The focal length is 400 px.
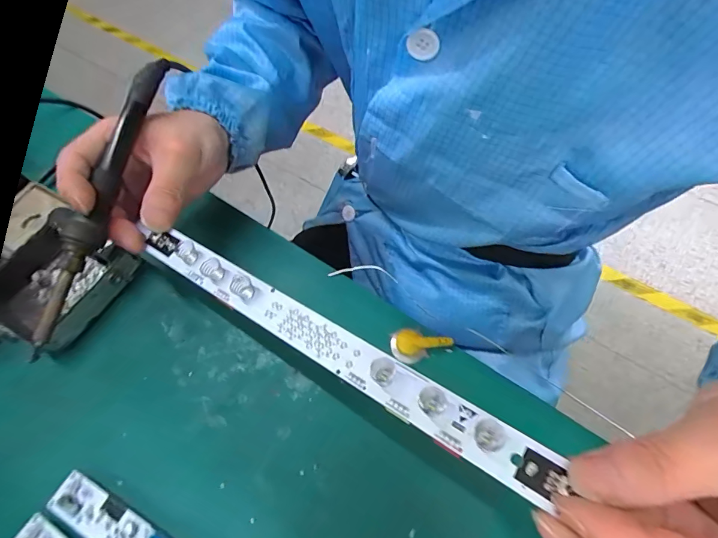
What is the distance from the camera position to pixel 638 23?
0.178 m

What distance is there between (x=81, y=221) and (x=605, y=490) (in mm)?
282

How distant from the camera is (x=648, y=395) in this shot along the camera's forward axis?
91.6 centimetres

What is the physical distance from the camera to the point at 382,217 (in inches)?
18.11

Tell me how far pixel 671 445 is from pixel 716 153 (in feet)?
0.458

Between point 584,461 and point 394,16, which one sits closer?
point 584,461

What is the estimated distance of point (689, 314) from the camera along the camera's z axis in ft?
3.331

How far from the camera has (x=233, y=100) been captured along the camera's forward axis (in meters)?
0.300

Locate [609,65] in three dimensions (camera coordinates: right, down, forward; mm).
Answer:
(124, -101, 196)

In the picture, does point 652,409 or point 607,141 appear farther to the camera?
point 652,409

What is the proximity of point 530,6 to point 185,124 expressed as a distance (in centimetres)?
22.4

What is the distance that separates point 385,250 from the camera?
0.462 meters

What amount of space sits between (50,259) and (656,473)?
404 millimetres

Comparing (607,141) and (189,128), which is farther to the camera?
(189,128)

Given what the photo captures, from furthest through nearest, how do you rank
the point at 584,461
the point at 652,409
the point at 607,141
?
the point at 652,409, the point at 607,141, the point at 584,461

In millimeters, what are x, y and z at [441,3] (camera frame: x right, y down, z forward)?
(43, -137, 204)

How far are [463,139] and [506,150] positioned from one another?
0.093 feet

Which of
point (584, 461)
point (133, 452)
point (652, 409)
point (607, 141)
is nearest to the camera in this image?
point (584, 461)

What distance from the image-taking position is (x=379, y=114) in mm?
287

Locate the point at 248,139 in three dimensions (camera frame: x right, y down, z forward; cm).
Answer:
(-8.9, -10.5, 31.9)

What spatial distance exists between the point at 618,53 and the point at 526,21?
4.7cm

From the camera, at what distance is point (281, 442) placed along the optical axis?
256mm

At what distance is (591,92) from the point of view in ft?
0.689
